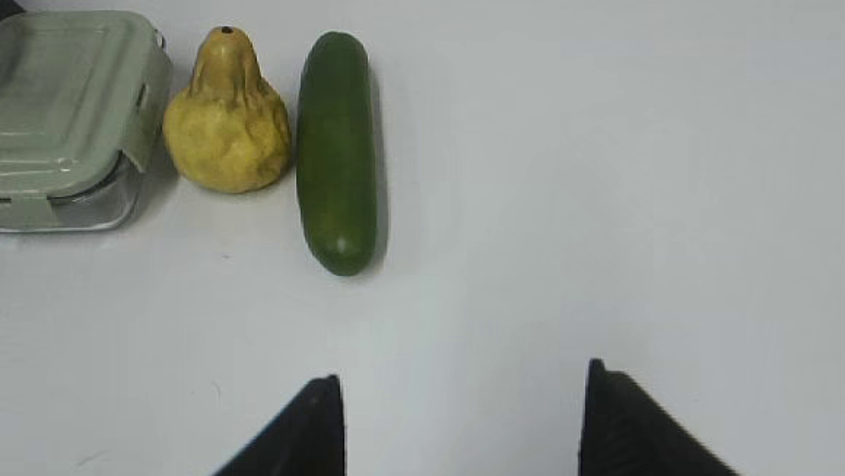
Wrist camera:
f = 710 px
To push the pear out of the shot without it ever being centred, should the camera turn left or right?
right
If the robot turned its wrist camera as little as possible so that the pear just slipped out of view, would it turn left or right?
right
